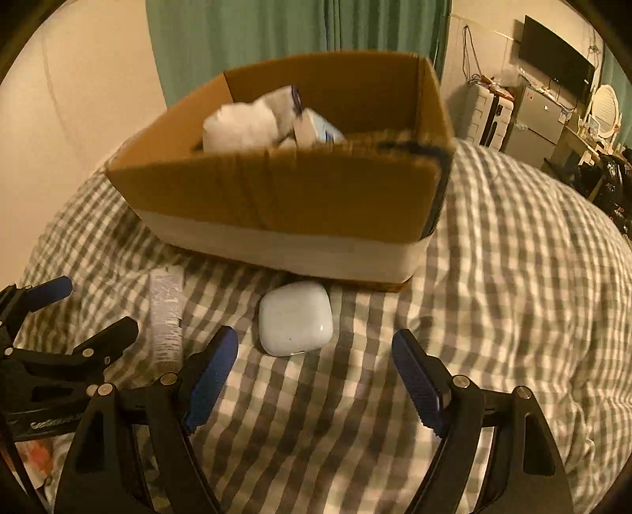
How far does the cardboard box at pixel (284, 197) lie from the point of view of this shot? No need to be exact. Answer: Around 88 millimeters
Does the white tube at pixel (165, 312) lie beyond 80 millimeters of the camera? (yes/no) Answer: Yes
From this vantage point, how far off is the white earbud case at pixel (294, 318)? No need to be exact. Answer: Around 131 millimeters
dist the checked bedcover at pixel (513, 257) to the white earbud case at pixel (294, 318)? No need to be exact. Answer: Around 165 millimeters
need distance the white tube at pixel (165, 312) to the cardboard box at pixel (284, 197)
No need to be exact. Answer: Around 116 millimeters
Tell me how far into the scene the checked bedcover at pixel (513, 257) sits, measured from the camera. No need to be exact. Answer: Around 139 millimeters
Which is nearer to us in this shot, pixel (135, 262) or pixel (125, 302)? Answer: Pixel (125, 302)
I want to know how far pixel (364, 327) is from the camera. No need to be exact. Answer: Around 143 millimeters
